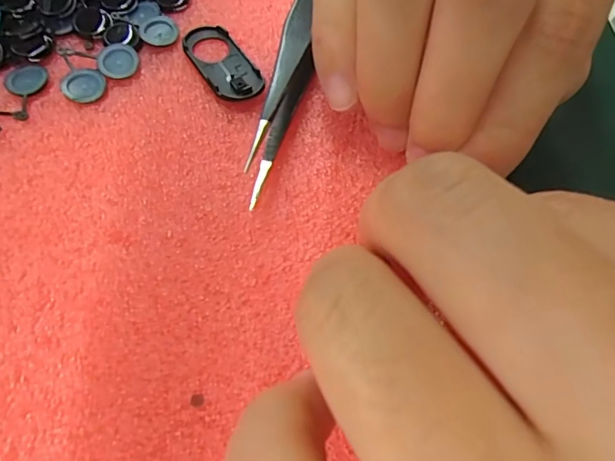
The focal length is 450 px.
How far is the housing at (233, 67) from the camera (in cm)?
12.4
